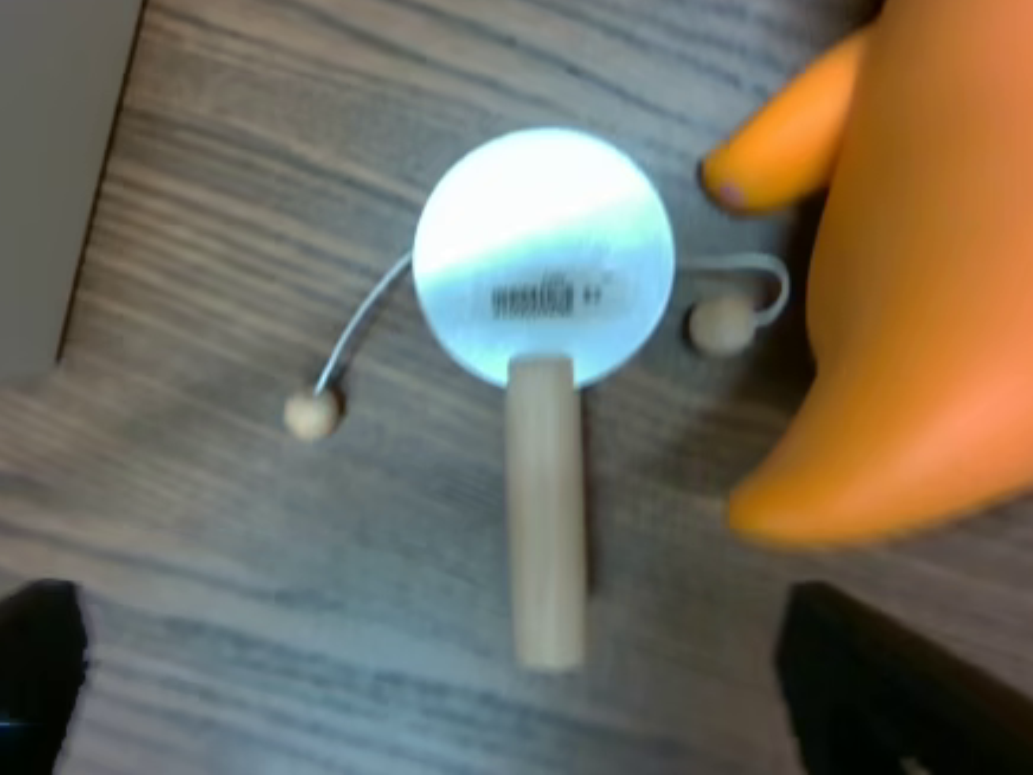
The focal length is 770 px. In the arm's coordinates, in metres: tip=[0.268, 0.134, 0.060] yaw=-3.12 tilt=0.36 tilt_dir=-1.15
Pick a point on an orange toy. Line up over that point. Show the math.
Orange toy: at (986, 114)
Spot straight below the gripper: (469, 475)
Error right in the picture ≈ 0.071 m
Error up in the picture ≈ 0.063 m
Picture right, in the arm's axes = (cos(yaw), sin(yaw)) = (cos(-3.12), sin(-3.12)) = (-1.000, -0.022)
Picture up, in the arm's axes = (-sin(yaw), cos(yaw)) = (0.022, -1.000)
Move = error right × picture right + error up × picture up = 0.071 × (-1.000, -0.022) + 0.063 × (0.022, -1.000) = (-0.070, -0.065) m
Target = tip + move = (0.268, 0.134) + (-0.070, -0.065) = (0.198, 0.069) m
Distance to move = √((-0.070)² + (-0.065)²) = 0.096 m
Lined up before moving (within 0.02 m)? 0.096 ≥ 0.02, so no
